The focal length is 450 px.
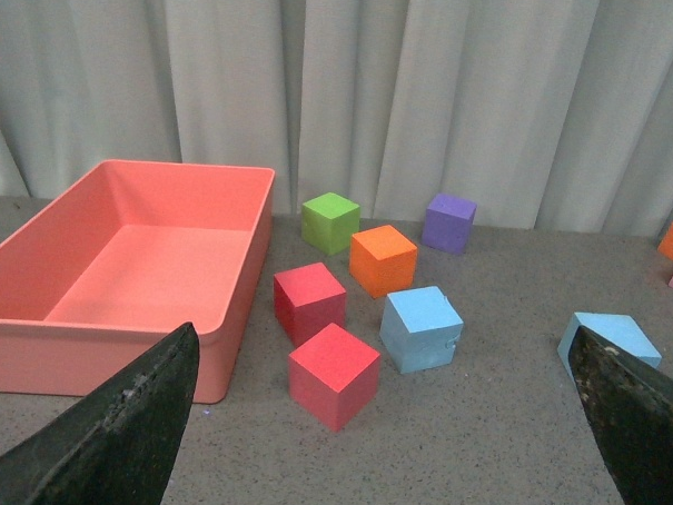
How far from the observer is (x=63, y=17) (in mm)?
610

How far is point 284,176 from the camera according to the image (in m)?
0.705

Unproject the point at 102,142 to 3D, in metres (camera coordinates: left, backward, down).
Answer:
(0.353, -0.671, -0.166)

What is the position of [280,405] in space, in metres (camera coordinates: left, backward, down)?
(0.052, -0.414, 0.143)

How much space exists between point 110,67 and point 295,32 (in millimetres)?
260

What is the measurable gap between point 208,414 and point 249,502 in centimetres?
9.3

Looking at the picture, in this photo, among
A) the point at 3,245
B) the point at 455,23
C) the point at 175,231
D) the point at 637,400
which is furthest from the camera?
the point at 175,231

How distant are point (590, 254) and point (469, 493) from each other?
477 millimetres

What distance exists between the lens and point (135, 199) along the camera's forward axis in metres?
0.655

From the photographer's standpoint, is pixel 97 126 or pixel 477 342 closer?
pixel 477 342

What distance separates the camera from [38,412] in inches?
15.51

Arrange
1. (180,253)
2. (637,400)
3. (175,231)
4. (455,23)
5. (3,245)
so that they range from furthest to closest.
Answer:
1. (175,231)
2. (180,253)
3. (455,23)
4. (3,245)
5. (637,400)

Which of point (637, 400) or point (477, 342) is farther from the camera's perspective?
point (477, 342)

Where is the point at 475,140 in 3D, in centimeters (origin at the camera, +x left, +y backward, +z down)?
(-20.8, -66.3, -16.7)

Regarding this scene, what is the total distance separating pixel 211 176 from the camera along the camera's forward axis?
2.076 ft

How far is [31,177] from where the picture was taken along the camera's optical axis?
0.740 metres

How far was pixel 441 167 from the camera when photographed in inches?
26.86

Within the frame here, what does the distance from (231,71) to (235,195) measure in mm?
170

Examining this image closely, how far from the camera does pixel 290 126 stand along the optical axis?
2.214 ft

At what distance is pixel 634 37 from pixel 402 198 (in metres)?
0.370

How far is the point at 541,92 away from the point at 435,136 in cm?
15.1

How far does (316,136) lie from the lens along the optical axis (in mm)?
651

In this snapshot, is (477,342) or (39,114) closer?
(477,342)
